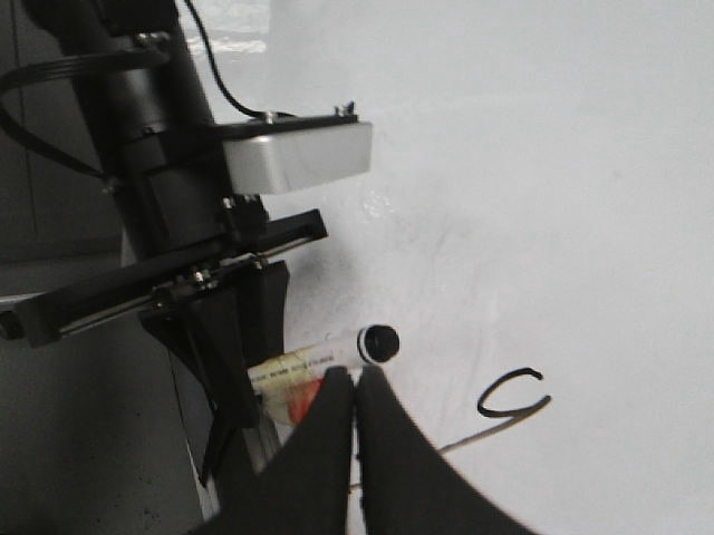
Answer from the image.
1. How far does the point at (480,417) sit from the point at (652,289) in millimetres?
108
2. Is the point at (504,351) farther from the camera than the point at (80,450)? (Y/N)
N
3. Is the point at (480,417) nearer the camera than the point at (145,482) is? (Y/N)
Y
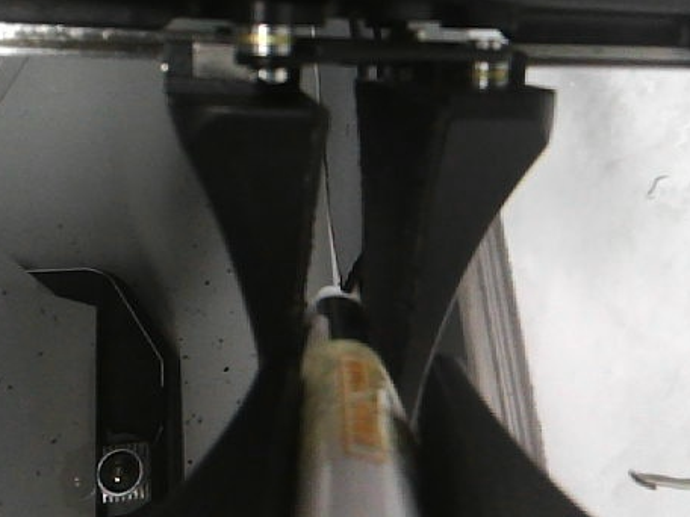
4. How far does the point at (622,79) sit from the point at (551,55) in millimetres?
151
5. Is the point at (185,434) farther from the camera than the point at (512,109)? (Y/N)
Y
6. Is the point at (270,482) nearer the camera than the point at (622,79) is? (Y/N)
Y
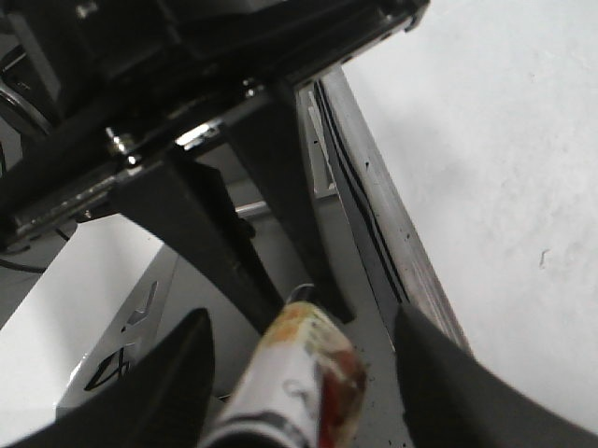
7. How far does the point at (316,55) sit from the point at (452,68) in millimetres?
157
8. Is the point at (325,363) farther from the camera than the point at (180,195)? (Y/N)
N
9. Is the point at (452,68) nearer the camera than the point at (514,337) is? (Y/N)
N
